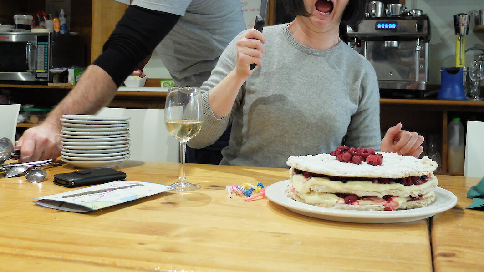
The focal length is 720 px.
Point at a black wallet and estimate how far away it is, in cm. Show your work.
Location: (88, 177)
Endpoints: (53, 180), (125, 173)
Apparent size = sqrt((125 - 53)^2 + (180 - 173)^2) = 72 px
Physical size: about 14.7 cm
Depth = focal length * physical size / apparent size = 720 * 14.7 / 72 = 147.0 cm
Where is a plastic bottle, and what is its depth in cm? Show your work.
Location: (455, 146)
Endpoints: (455, 117), (455, 172)
Apparent size = 172 - 117 = 55 px
Physical size: about 25.3 cm
Depth = focal length * physical size / apparent size = 720 * 25.3 / 55 = 331.2 cm
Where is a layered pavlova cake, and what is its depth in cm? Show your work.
Location: (362, 179)
Endpoints: (290, 177), (437, 183)
Apparent size = sqrt((437 - 290)^2 + (183 - 177)^2) = 147 px
Physical size: about 25.9 cm
Depth = focal length * physical size / apparent size = 720 * 25.9 / 147 = 126.9 cm
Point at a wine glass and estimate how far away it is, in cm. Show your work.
Location: (183, 124)
Endpoints: (183, 87), (185, 190)
Apparent size = sqrt((185 - 183)^2 + (190 - 87)^2) = 103 px
Physical size: about 20.7 cm
Depth = focal length * physical size / apparent size = 720 * 20.7 / 103 = 144.7 cm
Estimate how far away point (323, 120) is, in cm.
178.8
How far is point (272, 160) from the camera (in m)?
1.78
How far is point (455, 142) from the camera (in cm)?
331.5
